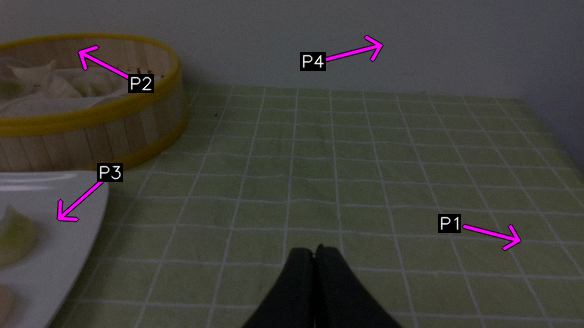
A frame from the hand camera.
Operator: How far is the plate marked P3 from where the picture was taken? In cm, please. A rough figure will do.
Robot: 35 cm
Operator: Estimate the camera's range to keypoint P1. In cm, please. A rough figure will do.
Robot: 35 cm
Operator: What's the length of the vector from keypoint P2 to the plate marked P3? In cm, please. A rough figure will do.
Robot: 31 cm
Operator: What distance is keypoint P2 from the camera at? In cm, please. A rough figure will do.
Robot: 57 cm
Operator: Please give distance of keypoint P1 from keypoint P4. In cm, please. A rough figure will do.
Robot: 33 cm
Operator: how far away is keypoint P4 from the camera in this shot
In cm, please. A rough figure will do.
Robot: 57 cm
